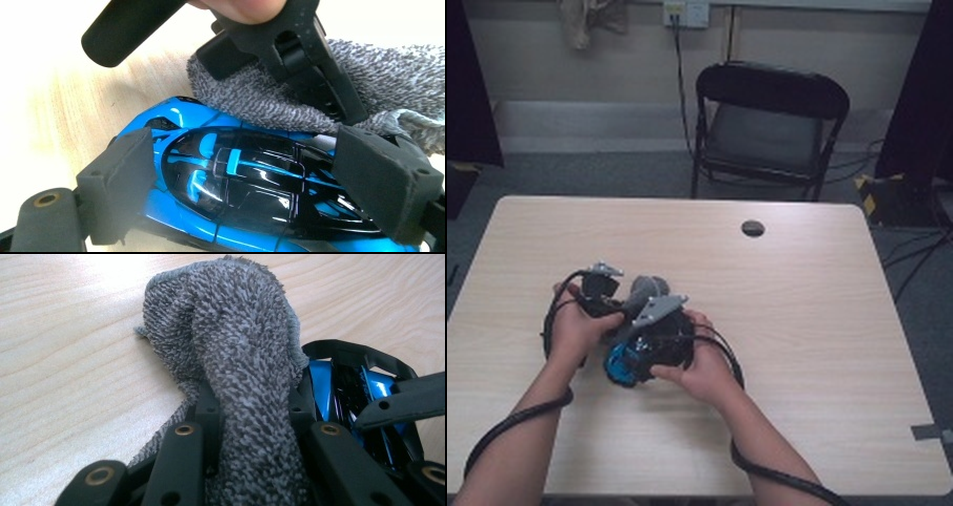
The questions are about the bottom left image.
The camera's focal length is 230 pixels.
Looking at the cloth located at <241, 359> and the spot at <358, 391>, what sits nearer the lens is the cloth located at <241, 359>.
In this photo, of the spot at <374, 268> and the spot at <214, 314>, the one closer to the camera is the spot at <214, 314>.
The real-world distance between the spot at <227, 378> and the cloth located at <241, 359> is approximately 0.7 centimetres.
The spot at <214, 314> and the spot at <59, 399> sit about 8.0 centimetres from each other.
The spot at <249, 432> is at a depth of 5.9 centimetres.
By my estimate, the spot at <59, 399> is 10.0 centimetres from the camera.
The camera sees the spot at <82, 330> at a depth of 11.7 centimetres.
